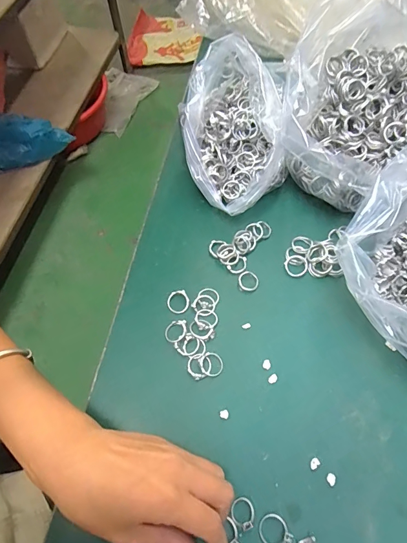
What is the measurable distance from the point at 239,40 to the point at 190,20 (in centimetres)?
23.5

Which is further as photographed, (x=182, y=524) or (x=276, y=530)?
(x=276, y=530)

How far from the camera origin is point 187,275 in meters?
0.383

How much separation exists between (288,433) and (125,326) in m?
0.175

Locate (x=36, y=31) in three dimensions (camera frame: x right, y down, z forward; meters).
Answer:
(-0.552, -0.791, 1.219)

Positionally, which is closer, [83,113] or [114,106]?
[83,113]

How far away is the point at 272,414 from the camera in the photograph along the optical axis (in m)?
0.318

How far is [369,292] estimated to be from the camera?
0.931ft

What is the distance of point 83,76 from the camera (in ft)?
4.325

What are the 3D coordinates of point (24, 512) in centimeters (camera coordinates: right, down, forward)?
(-16.9, 22.7, 34.8)

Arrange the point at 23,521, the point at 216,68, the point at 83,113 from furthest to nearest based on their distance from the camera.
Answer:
the point at 83,113
the point at 216,68
the point at 23,521

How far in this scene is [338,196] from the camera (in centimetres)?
39.3

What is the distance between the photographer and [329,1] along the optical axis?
337 mm

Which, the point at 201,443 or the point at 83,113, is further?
the point at 83,113

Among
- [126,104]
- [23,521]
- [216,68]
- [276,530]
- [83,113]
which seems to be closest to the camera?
[276,530]

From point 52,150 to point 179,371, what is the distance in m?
1.009

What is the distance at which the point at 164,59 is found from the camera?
1.636m

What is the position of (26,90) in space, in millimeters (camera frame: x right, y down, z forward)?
(-634, -648, 1324)

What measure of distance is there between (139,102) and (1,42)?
0.504m

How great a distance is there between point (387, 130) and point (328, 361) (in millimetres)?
235

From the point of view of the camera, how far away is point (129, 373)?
13.06 inches

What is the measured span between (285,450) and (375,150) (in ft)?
0.959

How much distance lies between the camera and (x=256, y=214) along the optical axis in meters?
0.413
